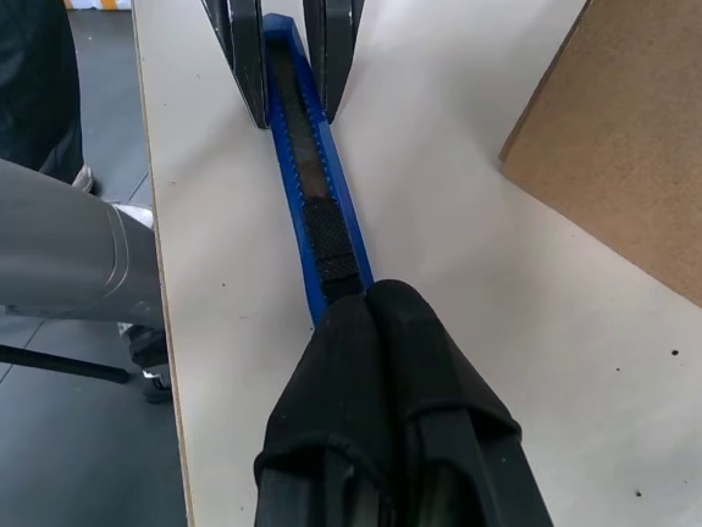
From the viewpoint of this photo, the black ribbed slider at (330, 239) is 5 inches away.
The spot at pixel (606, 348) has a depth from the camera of 5 inches.
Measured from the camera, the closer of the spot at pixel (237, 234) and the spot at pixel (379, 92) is the spot at pixel (237, 234).
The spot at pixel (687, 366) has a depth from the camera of 5 inches.
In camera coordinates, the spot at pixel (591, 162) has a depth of 5 inches.
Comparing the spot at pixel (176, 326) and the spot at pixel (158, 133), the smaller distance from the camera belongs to the spot at pixel (176, 326).
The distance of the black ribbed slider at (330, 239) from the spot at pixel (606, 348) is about 3 inches.
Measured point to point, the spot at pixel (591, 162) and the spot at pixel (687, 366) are 2 inches apart.
